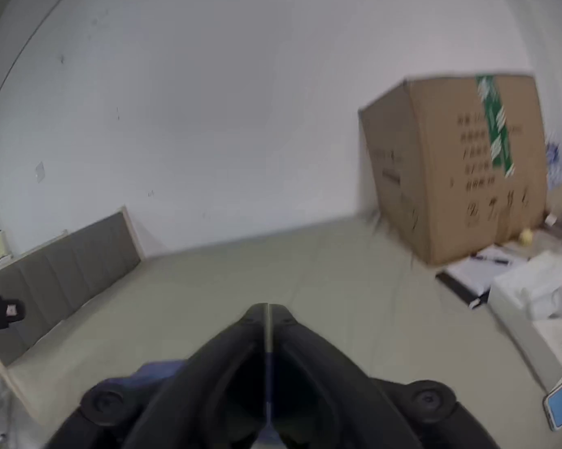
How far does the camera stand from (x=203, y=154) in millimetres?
1154

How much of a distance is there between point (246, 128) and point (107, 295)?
111.1 centimetres

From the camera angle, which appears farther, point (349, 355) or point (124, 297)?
point (124, 297)

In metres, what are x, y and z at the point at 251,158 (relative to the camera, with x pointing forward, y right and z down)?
(1.134, -0.150, -0.333)

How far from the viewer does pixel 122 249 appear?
4.006 ft

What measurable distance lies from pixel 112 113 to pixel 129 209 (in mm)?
668

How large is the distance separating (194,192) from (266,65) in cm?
78.9

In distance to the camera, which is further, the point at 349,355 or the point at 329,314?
the point at 329,314

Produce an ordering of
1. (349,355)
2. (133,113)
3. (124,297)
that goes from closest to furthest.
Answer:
(349,355)
(124,297)
(133,113)

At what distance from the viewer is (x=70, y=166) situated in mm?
1289

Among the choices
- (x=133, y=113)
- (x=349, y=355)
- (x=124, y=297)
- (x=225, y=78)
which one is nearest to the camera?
(x=349, y=355)

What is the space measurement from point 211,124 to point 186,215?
1.795 feet

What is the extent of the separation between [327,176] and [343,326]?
79.6cm

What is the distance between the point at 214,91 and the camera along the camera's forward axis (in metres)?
1.030

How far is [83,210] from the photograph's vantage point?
1.399 metres

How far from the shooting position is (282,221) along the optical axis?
122.4cm

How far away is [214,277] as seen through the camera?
2.900 ft

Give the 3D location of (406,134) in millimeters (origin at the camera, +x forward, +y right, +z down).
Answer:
(534, 343, -234)

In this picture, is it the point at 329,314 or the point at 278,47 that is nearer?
the point at 329,314

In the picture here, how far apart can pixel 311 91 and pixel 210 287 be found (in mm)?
979

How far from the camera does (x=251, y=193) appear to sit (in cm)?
119.4

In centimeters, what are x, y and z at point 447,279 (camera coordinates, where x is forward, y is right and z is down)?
(49.1, 43.1, 14.8)

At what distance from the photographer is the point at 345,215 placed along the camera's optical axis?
117.0cm
